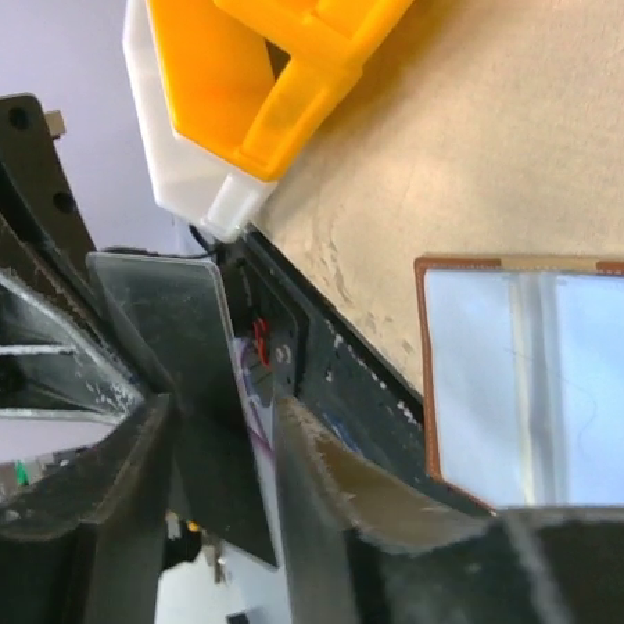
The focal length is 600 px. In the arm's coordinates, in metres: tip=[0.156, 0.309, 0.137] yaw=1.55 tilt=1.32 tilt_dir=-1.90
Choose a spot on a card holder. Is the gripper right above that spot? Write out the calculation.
Card holder: at (601, 379)
Going straight down, the gripper lands at: (230, 410)
Offset right in the picture ~ 0.002 m
Offset up in the picture ~ -0.011 m, after correcting for the viewing angle (in raw pixels, the point is above the landing spot)
Picture right, in the arm's axes = (cos(yaw), sin(yaw)) = (cos(1.55), sin(1.55)) = (0.021, 1.000)
Picture up, in the arm's axes = (-sin(yaw), cos(yaw)) = (-1.000, 0.021)
Move = offset right * picture right + offset up * picture up = 0.002 * (0.021, 1.000) + (-0.011) * (-1.000, 0.021) = (0.011, 0.002) m
Goal = tip + move = (0.156, 0.309) + (0.011, 0.002) = (0.167, 0.311) m
Distance to move = sqrt(0.011**2 + 0.002**2) = 0.011 m
Lined up (within 0.02 m)? 0.011 < 0.02, so yes
